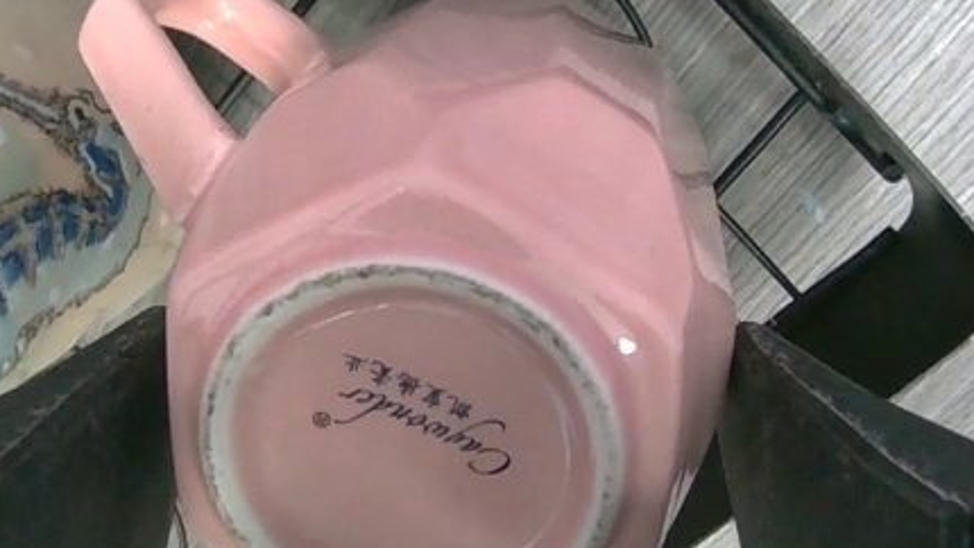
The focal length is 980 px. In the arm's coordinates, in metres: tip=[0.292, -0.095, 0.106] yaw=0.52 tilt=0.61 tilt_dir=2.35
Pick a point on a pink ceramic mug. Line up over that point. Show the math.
Pink ceramic mug: at (449, 302)
Where the gripper would land: (455, 343)
Gap right in the image ≈ 0.007 m
Gap up in the image ≈ 0.022 m
Image right, in the arm's axes = (cos(yaw), sin(yaw)) = (cos(0.52), sin(0.52)) = (0.868, 0.497)
Image up, in the arm's axes = (-sin(yaw), cos(yaw)) = (-0.497, 0.868)
Move = gap right × image right + gap up × image up = 0.007 × (0.868, 0.497) + 0.022 × (-0.497, 0.868) = (-0.005, 0.023) m
Target = tip + move = (0.292, -0.095) + (-0.005, 0.023) = (0.287, -0.072) m
Length of the move = √((-0.005)² + 0.023²) = 0.024 m
Lined up to begin with (within 0.02 m)? 0.024 ≥ 0.02, so no
